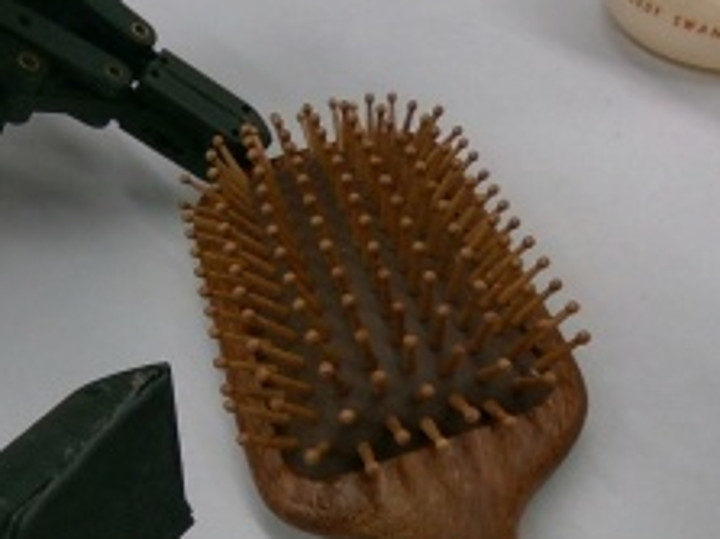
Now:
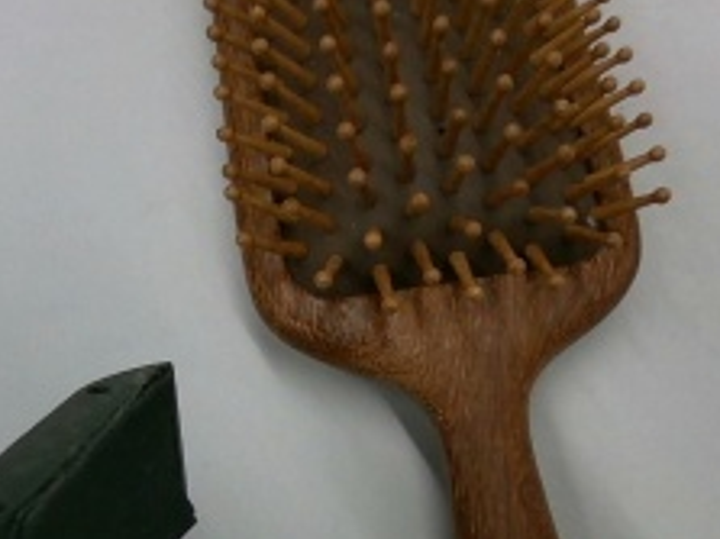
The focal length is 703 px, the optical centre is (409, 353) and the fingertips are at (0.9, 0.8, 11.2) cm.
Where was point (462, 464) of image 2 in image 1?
out of view
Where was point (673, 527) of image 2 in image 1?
out of view
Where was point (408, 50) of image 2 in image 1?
[354, 272]
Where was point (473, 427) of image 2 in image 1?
out of view
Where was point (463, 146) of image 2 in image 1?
[408, 331]
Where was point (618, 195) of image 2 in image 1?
[553, 346]
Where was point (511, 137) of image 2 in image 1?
[444, 314]
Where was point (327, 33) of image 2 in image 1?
[288, 271]
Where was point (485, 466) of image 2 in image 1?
out of view
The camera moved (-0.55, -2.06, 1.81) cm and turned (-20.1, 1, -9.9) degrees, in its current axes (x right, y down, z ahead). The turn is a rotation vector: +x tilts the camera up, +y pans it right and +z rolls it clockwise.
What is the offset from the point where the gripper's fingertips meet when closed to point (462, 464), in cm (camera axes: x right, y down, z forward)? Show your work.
Match in image 1: out of view, so can't triangulate
Depth: about 13.2 cm
Right of the camera = (x - centre x) * depth / focal length = (462 - 409) * 13.2 / 703 = 1.0 cm
Down from the camera = (y - centre y) * depth / focal length = (464 - 353) * 13.2 / 703 = 2.1 cm
From the fingertips = (right, down, depth) - fingertips = (1.0, 2.1, 13.2) - (0.9, 0.8, 11.2) = (0.1, 1.3, 2.0) cm
Between the fingers? no
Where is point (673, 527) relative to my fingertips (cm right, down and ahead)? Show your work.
Match in image 1: out of view, so can't triangulate
Depth: about 14.6 cm
Right of the camera = (x - centre x) * depth / focal length = (673 - 409) * 14.6 / 703 = 5.5 cm
Down from the camera = (y - centre y) * depth / focal length = (527 - 353) * 14.6 / 703 = 3.6 cm
From the fingertips = (right, down, depth) - fingertips = (5.5, 3.6, 14.6) - (0.9, 0.8, 11.2) = (4.6, 2.8, 3.4) cm
Between the fingers? no
